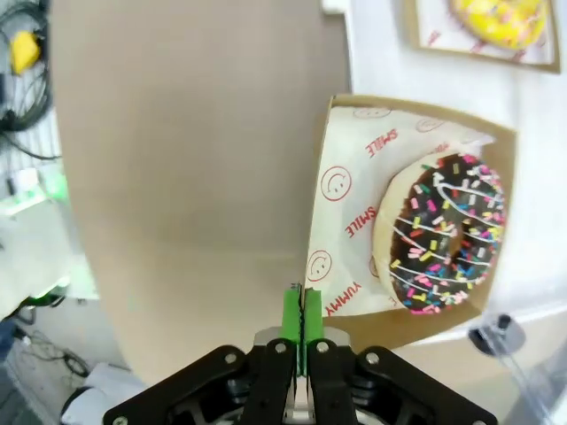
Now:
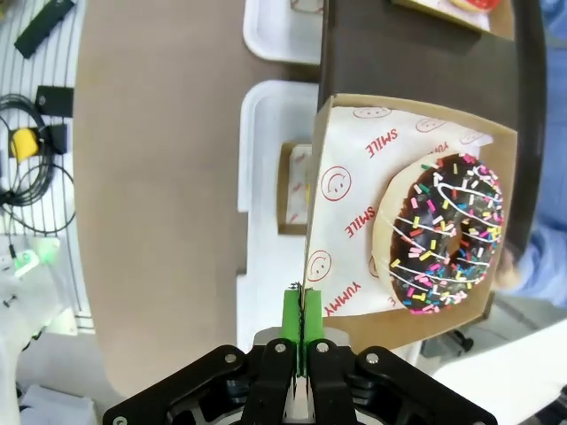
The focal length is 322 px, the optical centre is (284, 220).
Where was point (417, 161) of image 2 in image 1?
moved
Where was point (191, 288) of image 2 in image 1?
[243, 192]
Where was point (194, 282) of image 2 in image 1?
[247, 181]
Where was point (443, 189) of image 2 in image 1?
moved
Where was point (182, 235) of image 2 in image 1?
[220, 88]
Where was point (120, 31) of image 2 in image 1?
out of view
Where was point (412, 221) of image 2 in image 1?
moved
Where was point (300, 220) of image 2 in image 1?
[441, 45]
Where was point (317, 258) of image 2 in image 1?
moved
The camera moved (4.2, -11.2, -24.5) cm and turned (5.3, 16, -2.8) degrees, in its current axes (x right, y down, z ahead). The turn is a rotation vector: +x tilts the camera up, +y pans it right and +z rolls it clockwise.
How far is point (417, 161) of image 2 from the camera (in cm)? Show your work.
Same point in image 1: it moved, so can't triangulate
Depth by eye: about 16.6 cm
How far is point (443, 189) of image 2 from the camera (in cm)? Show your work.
Same point in image 1: it moved, so can't triangulate
Depth by eye: about 14.8 cm
